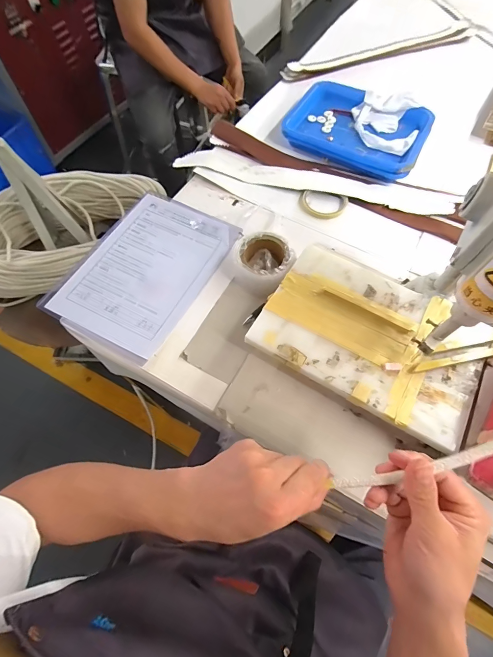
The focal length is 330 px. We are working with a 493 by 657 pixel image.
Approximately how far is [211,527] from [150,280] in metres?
0.407

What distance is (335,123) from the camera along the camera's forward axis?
718 millimetres

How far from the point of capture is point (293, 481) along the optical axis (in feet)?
0.868

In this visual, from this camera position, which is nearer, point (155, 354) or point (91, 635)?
point (91, 635)

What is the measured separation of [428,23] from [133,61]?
87.7 cm

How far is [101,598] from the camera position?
0.950ft

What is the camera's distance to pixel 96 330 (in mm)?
516

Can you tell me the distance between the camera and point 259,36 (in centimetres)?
188.8

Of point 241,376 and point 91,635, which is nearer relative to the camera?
point 91,635

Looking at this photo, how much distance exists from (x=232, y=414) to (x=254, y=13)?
7.416 ft

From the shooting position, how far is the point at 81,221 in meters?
0.934

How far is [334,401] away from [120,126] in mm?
1483

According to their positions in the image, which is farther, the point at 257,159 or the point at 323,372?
the point at 257,159

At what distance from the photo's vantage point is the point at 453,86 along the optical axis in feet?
2.680

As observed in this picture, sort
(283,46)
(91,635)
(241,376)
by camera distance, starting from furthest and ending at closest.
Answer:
1. (283,46)
2. (241,376)
3. (91,635)

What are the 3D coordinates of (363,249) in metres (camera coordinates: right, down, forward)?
(0.218, -0.147, 0.614)

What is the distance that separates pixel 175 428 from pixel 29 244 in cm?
72.9

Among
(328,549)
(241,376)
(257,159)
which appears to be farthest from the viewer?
(257,159)

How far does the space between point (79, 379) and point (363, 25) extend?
141.6 cm

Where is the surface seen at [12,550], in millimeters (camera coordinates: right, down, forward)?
(-200, 189, 281)

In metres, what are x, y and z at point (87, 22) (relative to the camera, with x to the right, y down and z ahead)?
(-0.642, -1.241, 1.331)

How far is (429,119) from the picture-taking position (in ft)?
2.240

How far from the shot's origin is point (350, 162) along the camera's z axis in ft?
2.221
